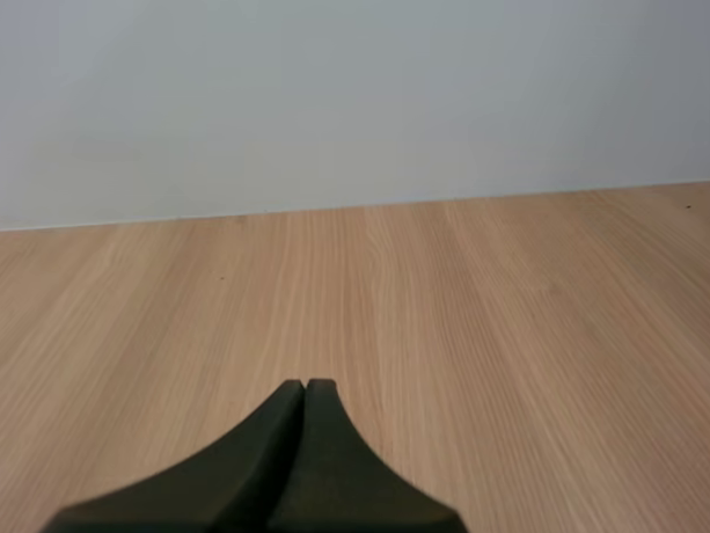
Q: Tell me how far into the scene the table at pixel column 506, row 319 sits, measured from the camera. Reply in plain English.
A: The distance between the lens and the table at pixel column 506, row 319 is 12.8 inches.
Q: Tell me how far into the scene pixel column 132, row 468 sits, measured from the camera. Reply in plain English.
A: The distance between the lens and pixel column 132, row 468 is 9.5 inches.
Q: Tell me how far into the scene pixel column 481, row 110 sits, measured from the camera. Reply in plain English.
A: The distance between the lens and pixel column 481, row 110 is 17.2 inches.
Q: Tell me how far into the scene pixel column 200, row 292 sits, measured from the camera. Reply in plain English.
A: The distance between the lens and pixel column 200, row 292 is 14.8 inches.
Q: Tell me how far into the scene pixel column 114, row 119 sits, measured from the camera. Reply in plain English.
A: The distance between the lens and pixel column 114, row 119 is 16.9 inches.
Q: Tell me how far into the scene pixel column 686, row 517 sits, measured from the camera. Reply in plain English.
A: The distance between the lens and pixel column 686, row 517 is 8.0 inches.
Q: depth from camera for pixel column 21, row 132
Reply in plain English.
A: The distance between the lens and pixel column 21, row 132 is 17.0 inches.
